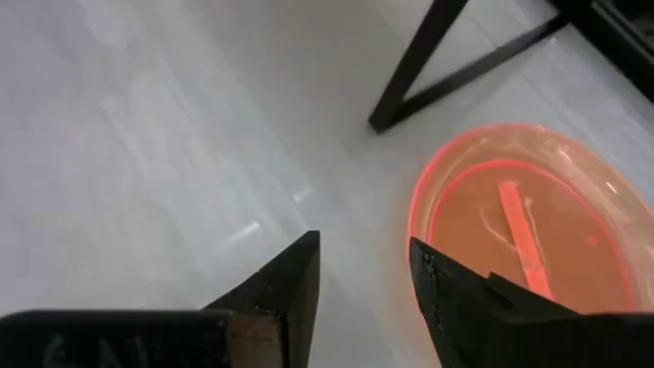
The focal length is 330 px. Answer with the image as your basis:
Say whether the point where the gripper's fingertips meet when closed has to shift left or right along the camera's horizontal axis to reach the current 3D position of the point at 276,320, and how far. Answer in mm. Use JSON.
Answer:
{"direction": "left", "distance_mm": 20}

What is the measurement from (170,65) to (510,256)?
0.657 feet

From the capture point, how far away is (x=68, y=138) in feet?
0.483

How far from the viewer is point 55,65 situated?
0.158m

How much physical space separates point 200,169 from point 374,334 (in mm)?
108

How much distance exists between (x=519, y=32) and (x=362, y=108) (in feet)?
0.490

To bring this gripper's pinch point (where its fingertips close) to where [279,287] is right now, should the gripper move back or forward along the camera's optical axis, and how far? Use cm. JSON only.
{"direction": "back", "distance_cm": 4.1}

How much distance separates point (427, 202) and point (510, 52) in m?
0.139

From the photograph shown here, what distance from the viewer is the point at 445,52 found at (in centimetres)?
21.6

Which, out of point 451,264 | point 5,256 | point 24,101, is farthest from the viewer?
point 24,101

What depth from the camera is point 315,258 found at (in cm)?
8.8

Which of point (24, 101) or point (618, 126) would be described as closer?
point (24, 101)

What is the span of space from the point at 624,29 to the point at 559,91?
8.3 centimetres

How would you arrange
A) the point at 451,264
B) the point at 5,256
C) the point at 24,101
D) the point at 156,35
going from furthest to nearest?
1. the point at 156,35
2. the point at 24,101
3. the point at 5,256
4. the point at 451,264

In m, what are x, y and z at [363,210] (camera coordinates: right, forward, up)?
(0.017, 0.164, -0.012)

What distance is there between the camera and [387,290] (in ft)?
0.499

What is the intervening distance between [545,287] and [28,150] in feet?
0.812

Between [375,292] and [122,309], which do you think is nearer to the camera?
[122,309]

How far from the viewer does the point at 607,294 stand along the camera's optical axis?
167 millimetres

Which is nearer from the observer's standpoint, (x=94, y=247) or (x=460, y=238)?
(x=94, y=247)

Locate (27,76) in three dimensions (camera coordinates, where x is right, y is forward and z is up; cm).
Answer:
(-14.1, 15.4, 5.1)

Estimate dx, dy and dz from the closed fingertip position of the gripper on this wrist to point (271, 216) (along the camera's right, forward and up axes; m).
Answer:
(-0.037, 0.044, 0.004)

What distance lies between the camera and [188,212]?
146mm

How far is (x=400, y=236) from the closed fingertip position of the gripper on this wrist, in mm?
60

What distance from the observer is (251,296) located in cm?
6.4

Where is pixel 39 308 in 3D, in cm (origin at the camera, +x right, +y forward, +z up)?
(-10.7, 12.2, -4.6)

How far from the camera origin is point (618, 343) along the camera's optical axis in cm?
3.6
